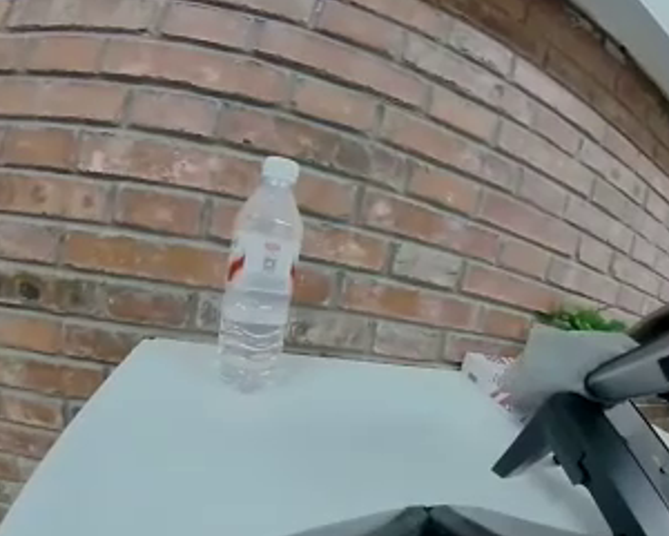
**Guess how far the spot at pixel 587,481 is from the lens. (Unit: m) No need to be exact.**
I'd estimate 0.15 m.

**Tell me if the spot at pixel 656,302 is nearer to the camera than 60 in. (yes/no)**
yes

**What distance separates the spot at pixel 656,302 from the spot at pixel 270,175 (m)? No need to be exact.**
Looks like 0.93 m.

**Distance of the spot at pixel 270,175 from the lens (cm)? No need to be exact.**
Roughly 33 cm from the viewpoint.

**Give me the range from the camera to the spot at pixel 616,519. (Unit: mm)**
I'd estimate 123 mm.

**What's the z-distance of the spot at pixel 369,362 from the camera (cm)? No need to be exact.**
49 cm, roughly.

